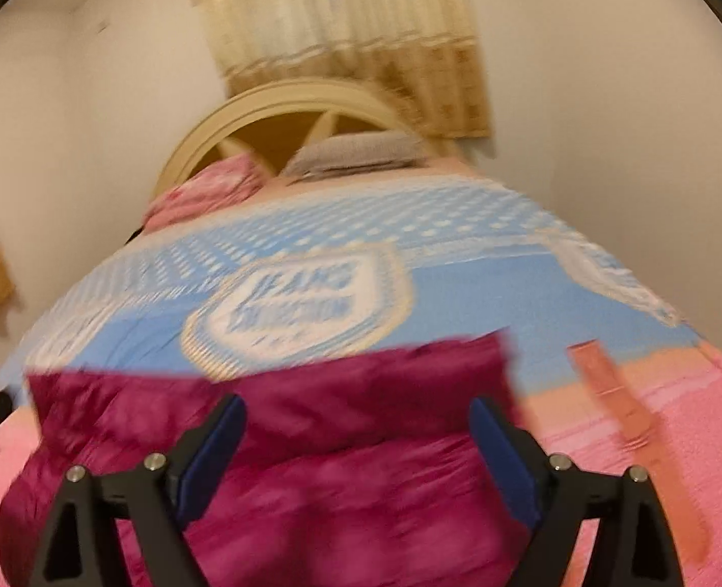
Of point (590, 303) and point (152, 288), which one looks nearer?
point (590, 303)

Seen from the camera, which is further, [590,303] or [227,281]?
[227,281]

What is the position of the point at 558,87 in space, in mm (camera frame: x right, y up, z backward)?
(1089, 1158, -1190)

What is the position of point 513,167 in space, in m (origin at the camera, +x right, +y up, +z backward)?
(0.908, 0.764, -1.605)

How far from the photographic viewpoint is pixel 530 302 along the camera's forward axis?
363mm

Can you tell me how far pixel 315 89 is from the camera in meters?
1.378

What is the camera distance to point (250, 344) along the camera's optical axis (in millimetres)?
376

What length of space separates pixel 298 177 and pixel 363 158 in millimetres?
366

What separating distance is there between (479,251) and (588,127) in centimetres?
133.7

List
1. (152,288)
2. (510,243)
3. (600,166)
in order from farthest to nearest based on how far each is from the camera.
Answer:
(600,166)
(152,288)
(510,243)

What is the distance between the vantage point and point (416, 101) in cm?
139.9

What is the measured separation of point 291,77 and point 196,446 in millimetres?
1812

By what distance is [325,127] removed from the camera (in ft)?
4.865

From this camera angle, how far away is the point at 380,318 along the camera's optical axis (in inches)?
15.15

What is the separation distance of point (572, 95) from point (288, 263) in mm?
1668

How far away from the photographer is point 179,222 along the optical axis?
1167 mm

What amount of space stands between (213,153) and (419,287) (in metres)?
1.648

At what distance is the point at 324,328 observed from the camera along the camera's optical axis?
38.5cm

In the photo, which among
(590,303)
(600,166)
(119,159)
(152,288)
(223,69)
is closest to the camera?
(590,303)

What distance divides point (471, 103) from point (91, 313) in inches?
72.84

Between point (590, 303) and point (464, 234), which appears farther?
point (464, 234)

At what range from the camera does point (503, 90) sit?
1.366 meters

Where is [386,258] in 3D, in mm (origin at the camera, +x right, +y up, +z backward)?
(43, 59, -525)
